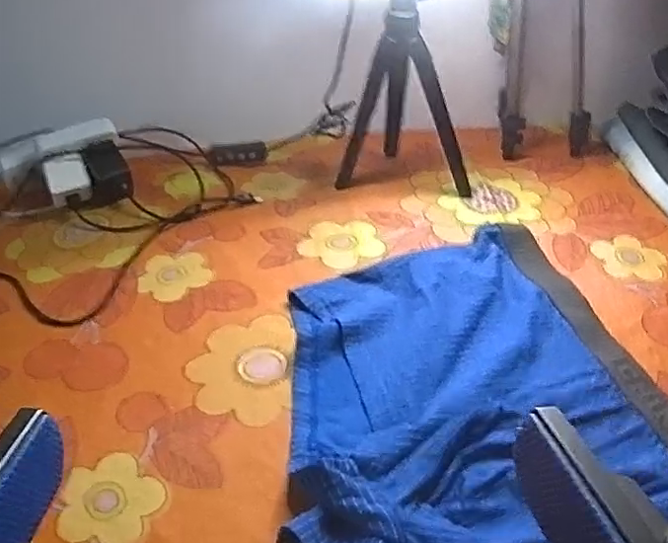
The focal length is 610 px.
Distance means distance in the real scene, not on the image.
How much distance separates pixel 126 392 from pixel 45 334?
11.2cm

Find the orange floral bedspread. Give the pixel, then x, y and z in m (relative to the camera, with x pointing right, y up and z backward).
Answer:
(104,340), at (-0.171, -0.053, -0.431)

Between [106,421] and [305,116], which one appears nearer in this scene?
[106,421]

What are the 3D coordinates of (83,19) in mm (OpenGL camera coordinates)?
(-284, 287, -608)

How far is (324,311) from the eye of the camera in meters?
0.438

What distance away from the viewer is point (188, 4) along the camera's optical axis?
608 mm

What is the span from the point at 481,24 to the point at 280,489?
21.49 inches

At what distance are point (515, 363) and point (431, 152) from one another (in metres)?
0.348

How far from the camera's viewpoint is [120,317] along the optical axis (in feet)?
1.492

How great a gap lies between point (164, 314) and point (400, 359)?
187 millimetres

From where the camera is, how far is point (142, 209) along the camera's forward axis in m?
0.589

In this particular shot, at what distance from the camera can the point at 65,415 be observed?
0.367 m

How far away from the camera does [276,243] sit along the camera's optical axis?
52.7cm

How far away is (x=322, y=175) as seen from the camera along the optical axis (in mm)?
635

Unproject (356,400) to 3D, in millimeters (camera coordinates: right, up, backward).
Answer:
(14, -79, -367)

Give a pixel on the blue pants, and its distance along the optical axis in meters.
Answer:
(429,418), 0.328 meters

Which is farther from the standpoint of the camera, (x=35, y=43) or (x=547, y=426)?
(x=35, y=43)

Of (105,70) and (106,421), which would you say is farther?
(105,70)

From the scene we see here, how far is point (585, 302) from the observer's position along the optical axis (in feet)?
1.388
